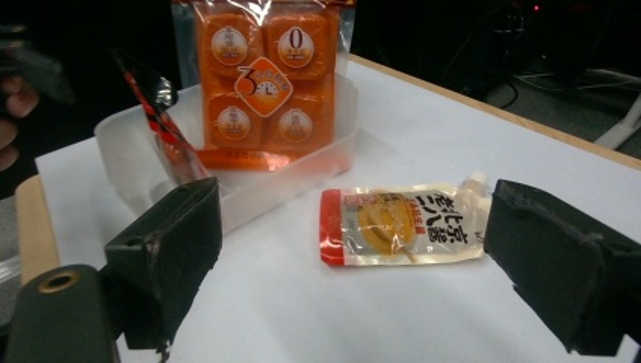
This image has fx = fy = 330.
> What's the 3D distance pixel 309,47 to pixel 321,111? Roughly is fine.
About 7 centimeters
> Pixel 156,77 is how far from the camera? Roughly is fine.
About 24 centimeters
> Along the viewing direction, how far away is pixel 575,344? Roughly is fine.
About 7 centimeters
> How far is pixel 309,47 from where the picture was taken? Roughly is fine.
About 33 centimeters
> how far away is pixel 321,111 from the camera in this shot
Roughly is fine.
About 36 centimeters
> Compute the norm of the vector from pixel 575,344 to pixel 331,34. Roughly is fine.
About 32 centimeters
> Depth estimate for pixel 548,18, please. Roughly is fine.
About 162 centimeters
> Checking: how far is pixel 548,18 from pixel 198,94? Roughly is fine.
About 191 centimeters
